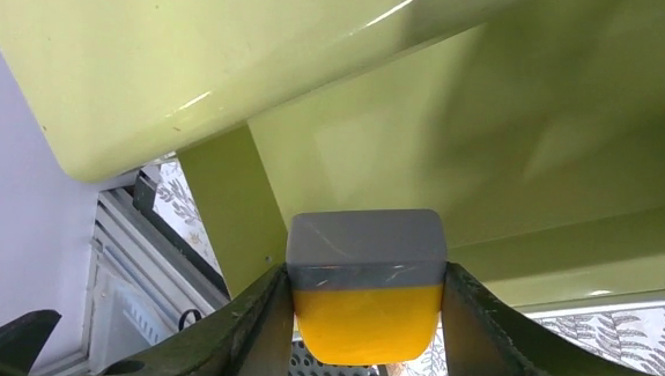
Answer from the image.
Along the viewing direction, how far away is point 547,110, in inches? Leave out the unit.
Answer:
7.7
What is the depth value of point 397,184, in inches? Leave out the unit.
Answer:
9.7
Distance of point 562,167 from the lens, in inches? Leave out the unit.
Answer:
7.7
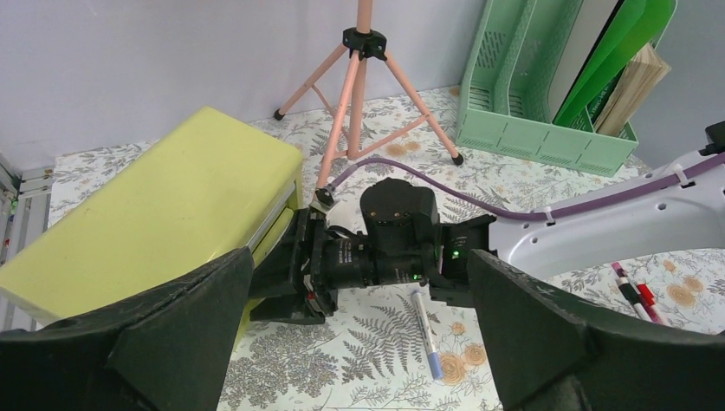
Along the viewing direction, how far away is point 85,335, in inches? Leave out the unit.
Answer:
2.4
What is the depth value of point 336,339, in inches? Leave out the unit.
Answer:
19.2
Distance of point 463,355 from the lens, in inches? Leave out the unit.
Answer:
19.1
